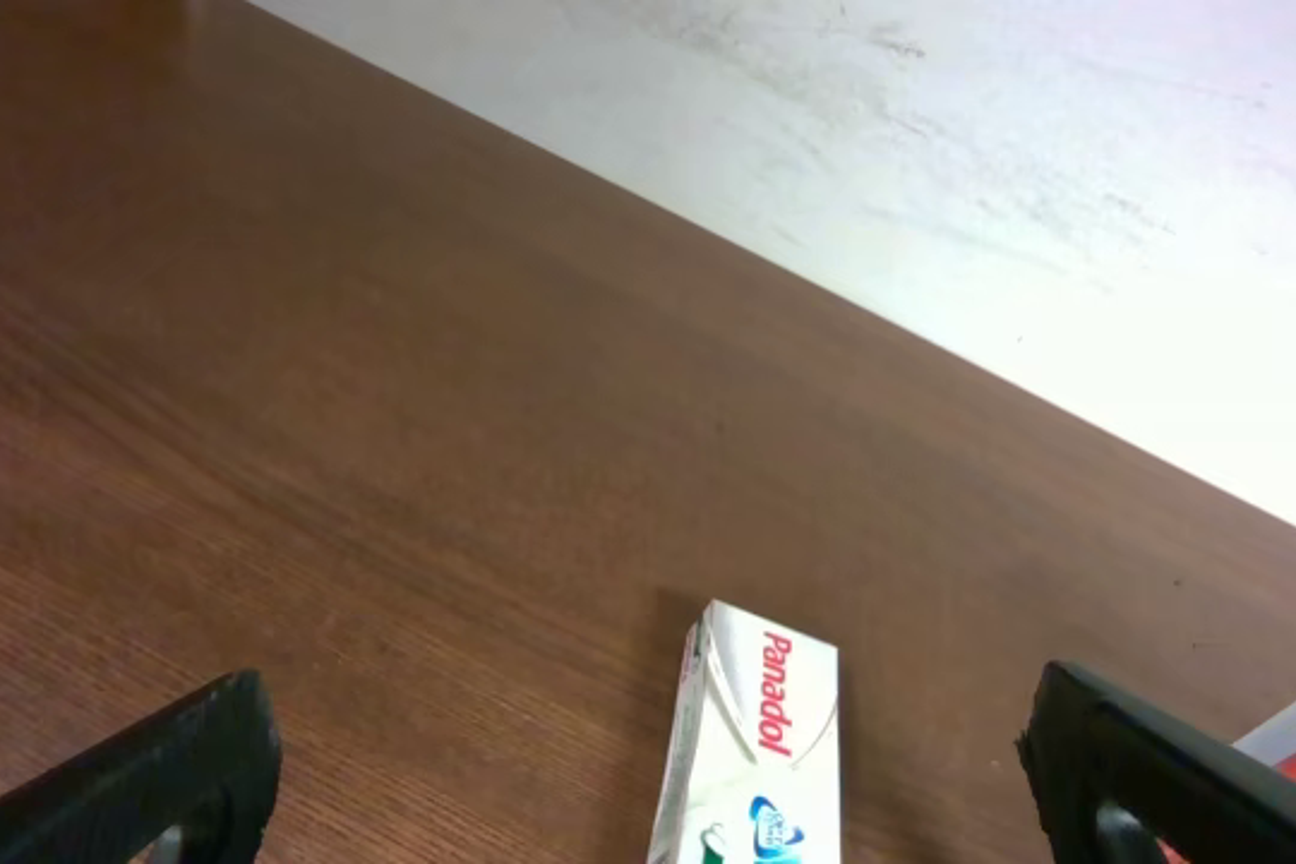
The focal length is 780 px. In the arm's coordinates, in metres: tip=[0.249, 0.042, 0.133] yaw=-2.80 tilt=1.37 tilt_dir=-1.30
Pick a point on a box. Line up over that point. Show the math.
Box: at (750, 776)
Spot straight below the gripper: below the image
Offset right in the image ≈ 0.076 m
Offset up in the image ≈ 0.064 m
Image right, in the arm's axes = (cos(yaw), sin(yaw)) = (cos(-2.80), sin(-2.80)) = (-0.942, -0.335)
Image up, in the arm's axes = (-sin(yaw), cos(yaw)) = (0.335, -0.942)
Move = offset right × image right + offset up × image up = 0.076 × (-0.942, -0.335) + 0.064 × (0.335, -0.942) = (-0.050, -0.086) m
New position = tip + move = (0.249, 0.042) + (-0.050, -0.086) = (0.199, -0.044) m
Distance to move = √((-0.050)² + (-0.086)²) = 0.099 m
Lined up before moving (within 0.02 m)? 0.099 ≥ 0.02, so no
